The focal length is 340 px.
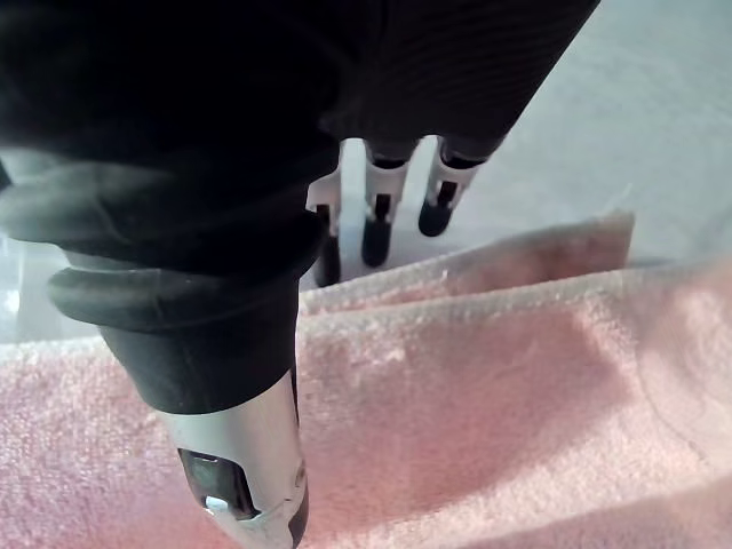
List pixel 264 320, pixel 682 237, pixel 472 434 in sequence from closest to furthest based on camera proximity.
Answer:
pixel 264 320 → pixel 472 434 → pixel 682 237

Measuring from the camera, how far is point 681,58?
0.235 meters

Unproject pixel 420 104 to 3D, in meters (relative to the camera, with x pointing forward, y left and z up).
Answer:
(0.073, -0.013, 0.039)

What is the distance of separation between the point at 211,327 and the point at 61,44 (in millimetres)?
40

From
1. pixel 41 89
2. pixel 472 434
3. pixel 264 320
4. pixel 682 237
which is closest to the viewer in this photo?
pixel 41 89

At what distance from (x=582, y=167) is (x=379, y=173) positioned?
17.3 centimetres

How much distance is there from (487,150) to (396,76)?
0.156 ft

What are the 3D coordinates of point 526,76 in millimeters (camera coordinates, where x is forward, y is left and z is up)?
(73, -35, 45)

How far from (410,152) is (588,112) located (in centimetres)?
19.7

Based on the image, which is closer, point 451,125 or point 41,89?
point 41,89

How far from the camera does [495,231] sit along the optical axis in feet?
0.693

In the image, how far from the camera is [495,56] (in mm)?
64

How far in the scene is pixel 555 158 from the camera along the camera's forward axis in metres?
0.223

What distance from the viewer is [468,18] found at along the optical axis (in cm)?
5.5

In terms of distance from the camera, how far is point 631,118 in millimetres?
228

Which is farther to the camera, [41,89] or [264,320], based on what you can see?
[264,320]

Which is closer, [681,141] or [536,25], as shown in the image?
[536,25]

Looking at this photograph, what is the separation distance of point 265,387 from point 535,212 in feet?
0.681

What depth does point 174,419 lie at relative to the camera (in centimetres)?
6.5

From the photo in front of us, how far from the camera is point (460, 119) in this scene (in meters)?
0.079

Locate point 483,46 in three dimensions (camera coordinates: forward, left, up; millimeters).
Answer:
(60, -21, 42)

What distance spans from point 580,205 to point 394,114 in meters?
0.194

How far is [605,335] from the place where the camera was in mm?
170
